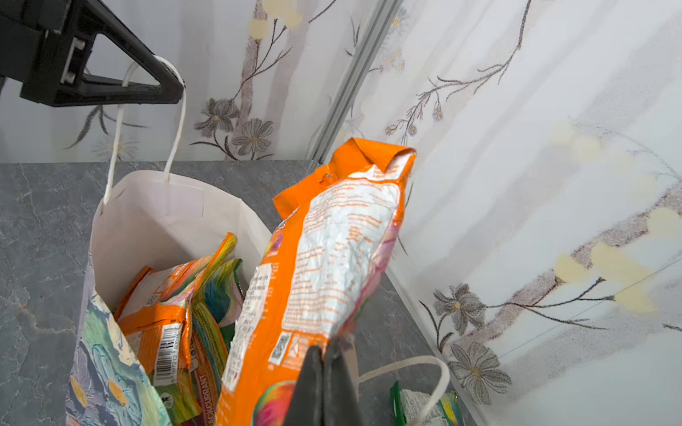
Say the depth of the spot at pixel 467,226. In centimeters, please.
~58.3 centimeters.
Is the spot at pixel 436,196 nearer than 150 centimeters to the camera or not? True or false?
True.
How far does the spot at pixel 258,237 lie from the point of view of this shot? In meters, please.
~0.290 meters.
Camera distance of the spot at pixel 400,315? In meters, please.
~0.628 meters.
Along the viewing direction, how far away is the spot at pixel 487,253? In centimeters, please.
~56.2 centimeters.
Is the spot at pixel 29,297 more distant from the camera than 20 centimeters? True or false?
True.
